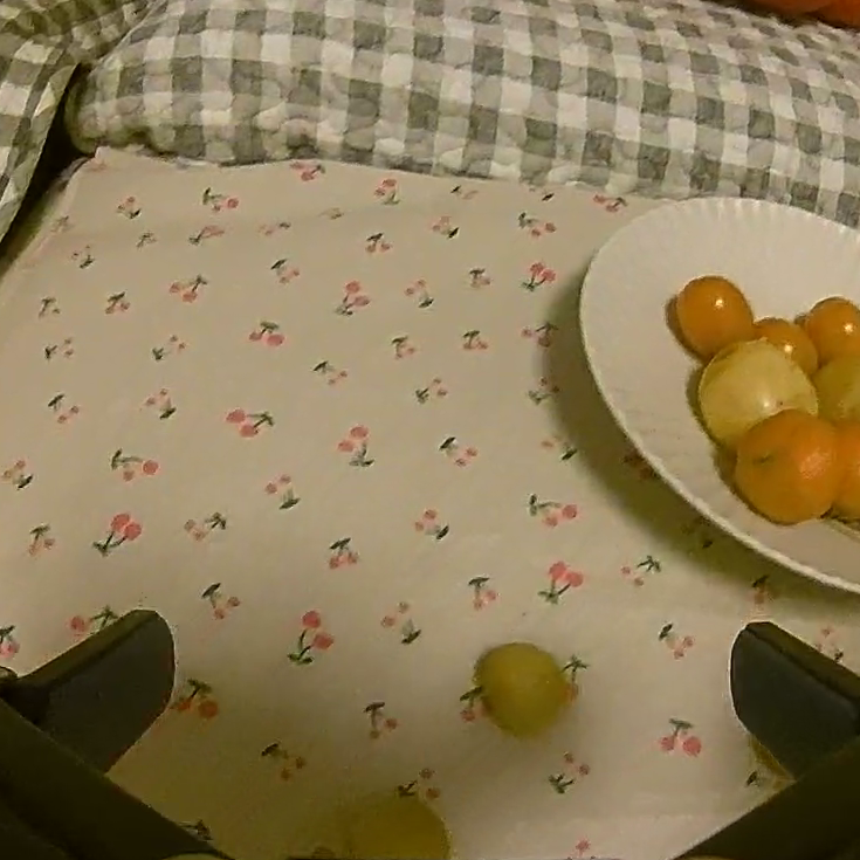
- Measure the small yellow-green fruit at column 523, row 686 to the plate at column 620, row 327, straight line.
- 0.142 m.
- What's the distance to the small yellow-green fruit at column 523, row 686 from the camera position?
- 0.245 m.
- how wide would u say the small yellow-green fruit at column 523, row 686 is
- 0.030 m.
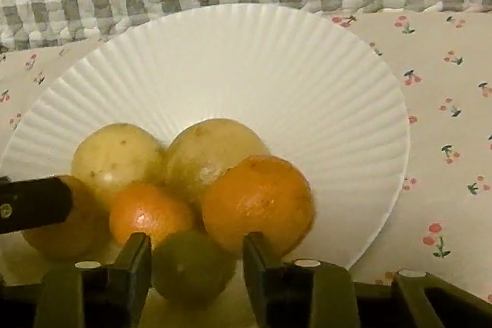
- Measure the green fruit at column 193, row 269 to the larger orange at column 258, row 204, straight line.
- 0.034 m.
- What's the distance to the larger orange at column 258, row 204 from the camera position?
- 0.170 m.
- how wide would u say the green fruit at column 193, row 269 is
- 0.030 m.
